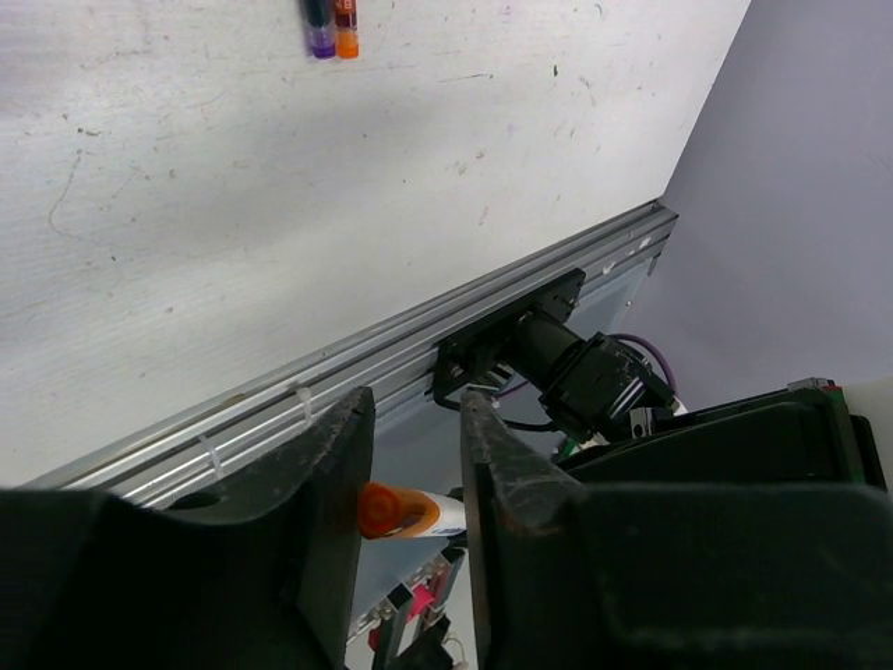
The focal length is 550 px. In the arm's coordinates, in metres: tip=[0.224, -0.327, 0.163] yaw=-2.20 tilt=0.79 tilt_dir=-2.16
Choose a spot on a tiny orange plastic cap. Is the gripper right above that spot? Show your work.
Tiny orange plastic cap: pixel (345, 41)
Spot straight below the gripper: (165, 186)
Error right in the image ≈ 0.088 m
Error up in the image ≈ 0.034 m
Image right, in the arm's axes = (cos(yaw), sin(yaw)) = (cos(-2.20), sin(-2.20)) = (-0.589, -0.808)
Image up, in the arm's axes = (-sin(yaw), cos(yaw)) = (0.808, -0.589)
Move = error right × image right + error up × image up = 0.088 × (-0.589, -0.808) + 0.034 × (0.808, -0.589) = (-0.024, -0.091) m
Target = tip + move = (0.224, -0.327) + (-0.024, -0.091) = (0.200, -0.418) m
Distance to move = √((-0.024)² + (-0.091)²) = 0.094 m
Lined up (within 0.02 m)? 0.094 ≥ 0.02, so no
